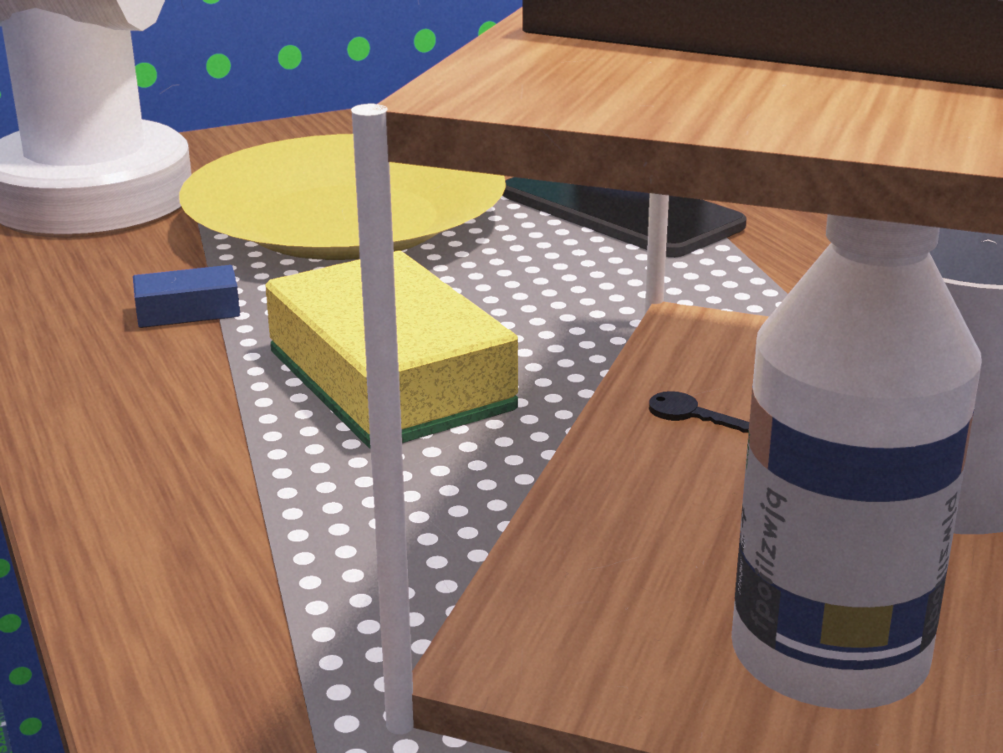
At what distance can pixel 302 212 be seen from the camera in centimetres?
82.6

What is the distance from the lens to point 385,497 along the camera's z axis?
0.403 metres

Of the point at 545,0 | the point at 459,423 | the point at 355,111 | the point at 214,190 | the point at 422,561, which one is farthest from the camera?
the point at 214,190

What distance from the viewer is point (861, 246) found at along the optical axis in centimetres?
38.3

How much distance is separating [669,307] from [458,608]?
25.5 cm

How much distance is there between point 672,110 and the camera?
0.353 m

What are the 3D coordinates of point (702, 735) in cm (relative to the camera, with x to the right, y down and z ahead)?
(5.9, 10.5, 42.2)

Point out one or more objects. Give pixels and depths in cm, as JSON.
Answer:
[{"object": "plate", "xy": [324, 197], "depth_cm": 84.6}, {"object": "key", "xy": [689, 409], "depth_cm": 59.1}]

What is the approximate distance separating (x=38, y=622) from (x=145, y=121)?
458 millimetres

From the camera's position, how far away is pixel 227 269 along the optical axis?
71.8 cm

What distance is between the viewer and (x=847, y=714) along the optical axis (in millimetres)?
430

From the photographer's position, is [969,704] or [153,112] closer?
[969,704]

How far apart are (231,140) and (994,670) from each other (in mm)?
659

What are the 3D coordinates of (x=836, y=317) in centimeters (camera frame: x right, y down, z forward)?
(9.1, -1.6, 38.8)

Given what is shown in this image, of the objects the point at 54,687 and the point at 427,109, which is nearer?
the point at 427,109

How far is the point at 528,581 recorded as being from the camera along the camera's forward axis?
491 mm

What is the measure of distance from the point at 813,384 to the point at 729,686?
108 mm

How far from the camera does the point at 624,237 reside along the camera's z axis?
790mm
